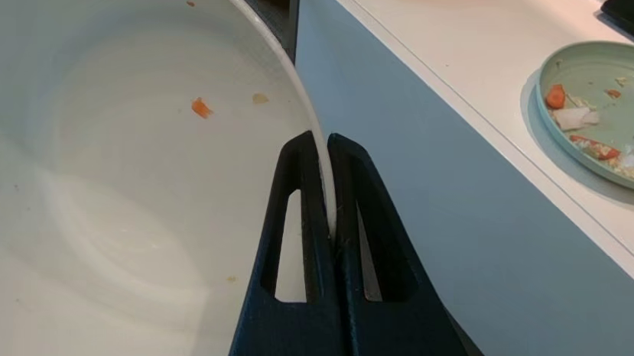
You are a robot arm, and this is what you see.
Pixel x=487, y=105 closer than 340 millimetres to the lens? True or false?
false

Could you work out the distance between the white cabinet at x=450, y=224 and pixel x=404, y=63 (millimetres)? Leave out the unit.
205

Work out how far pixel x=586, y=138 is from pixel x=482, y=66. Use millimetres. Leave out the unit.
132

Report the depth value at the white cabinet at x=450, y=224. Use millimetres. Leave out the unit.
613

